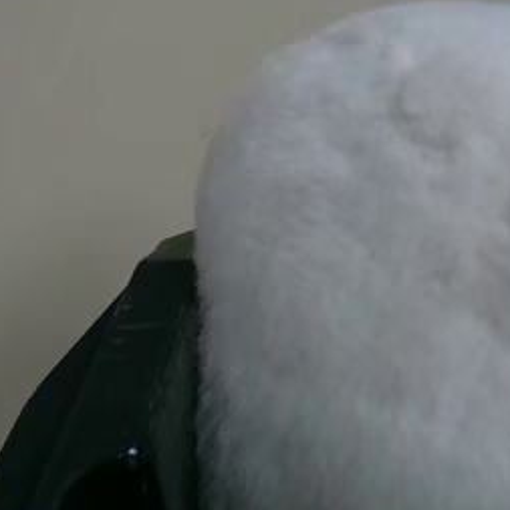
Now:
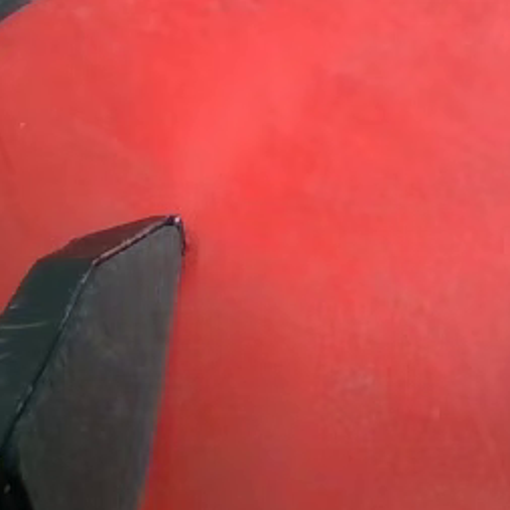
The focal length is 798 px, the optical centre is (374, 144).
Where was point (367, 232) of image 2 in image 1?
out of view
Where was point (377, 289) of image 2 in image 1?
out of view
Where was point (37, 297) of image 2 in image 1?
on the gripper
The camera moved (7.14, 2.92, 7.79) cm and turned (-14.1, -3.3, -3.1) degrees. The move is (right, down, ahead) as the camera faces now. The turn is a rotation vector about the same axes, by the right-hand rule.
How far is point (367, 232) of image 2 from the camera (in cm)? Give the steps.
Match in image 1: out of view, so can't triangulate
Estimated depth ≈ 10.9 cm
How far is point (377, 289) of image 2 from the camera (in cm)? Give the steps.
Match in image 1: out of view, so can't triangulate
Estimated depth ≈ 10.6 cm
